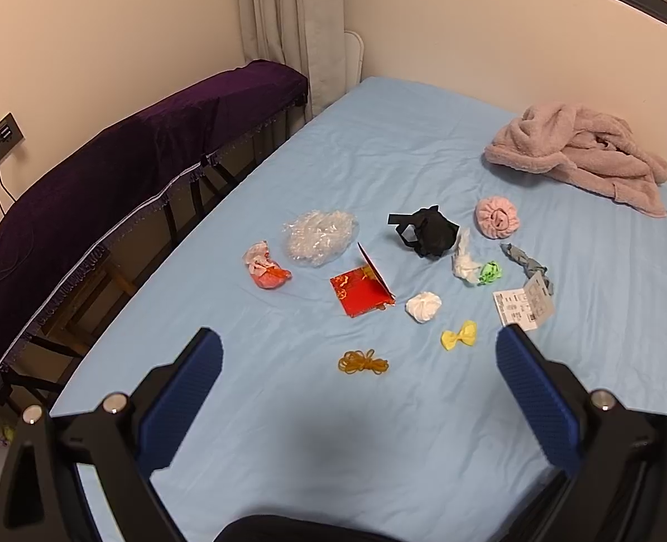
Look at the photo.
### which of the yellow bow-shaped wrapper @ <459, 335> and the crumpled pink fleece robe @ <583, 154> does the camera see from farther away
The crumpled pink fleece robe.

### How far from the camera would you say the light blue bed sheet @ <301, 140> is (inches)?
34.6 inches.

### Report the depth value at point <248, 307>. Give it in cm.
61.3 centimetres.

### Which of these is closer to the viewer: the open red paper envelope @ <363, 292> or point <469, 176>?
The open red paper envelope @ <363, 292>.

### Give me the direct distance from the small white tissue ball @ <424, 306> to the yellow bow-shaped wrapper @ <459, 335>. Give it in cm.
7.8 centimetres.

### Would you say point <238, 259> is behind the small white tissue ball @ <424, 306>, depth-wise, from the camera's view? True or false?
True.

